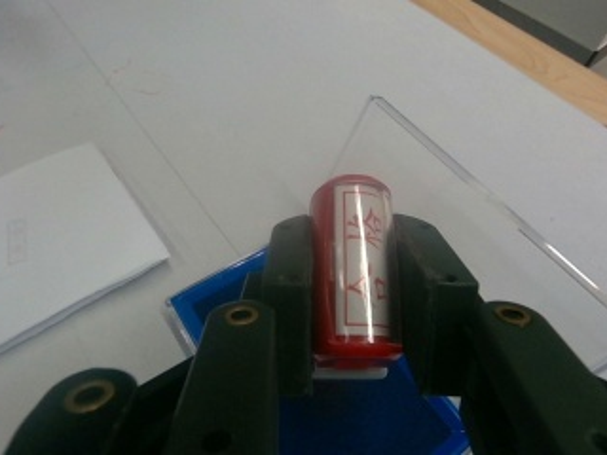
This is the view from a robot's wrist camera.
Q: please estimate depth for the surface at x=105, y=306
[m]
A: 0.217
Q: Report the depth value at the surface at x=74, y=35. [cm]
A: 35.1
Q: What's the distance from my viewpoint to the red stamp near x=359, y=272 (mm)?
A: 91
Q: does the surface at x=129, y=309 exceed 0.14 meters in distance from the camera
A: Yes
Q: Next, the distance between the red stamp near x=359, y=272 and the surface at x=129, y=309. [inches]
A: 6.5
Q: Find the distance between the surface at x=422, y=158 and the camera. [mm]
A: 181
